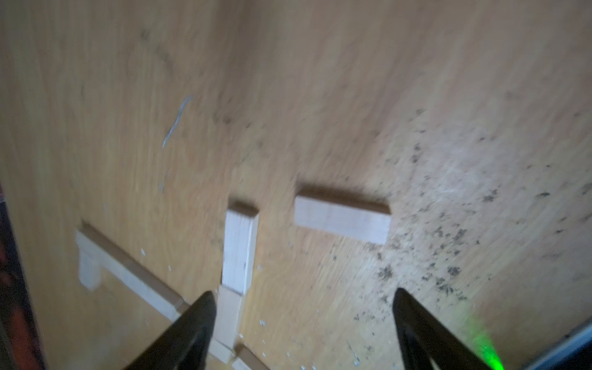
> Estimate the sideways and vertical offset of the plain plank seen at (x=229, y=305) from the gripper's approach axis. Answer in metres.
left: 0.079 metres, down: 0.131 metres
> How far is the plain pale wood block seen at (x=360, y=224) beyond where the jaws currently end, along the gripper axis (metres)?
about 0.063 metres
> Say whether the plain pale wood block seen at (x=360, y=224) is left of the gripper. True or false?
false
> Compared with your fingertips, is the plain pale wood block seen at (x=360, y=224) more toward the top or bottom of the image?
top
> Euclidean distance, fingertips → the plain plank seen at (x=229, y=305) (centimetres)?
about 17.7 centimetres
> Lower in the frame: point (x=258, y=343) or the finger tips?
point (x=258, y=343)
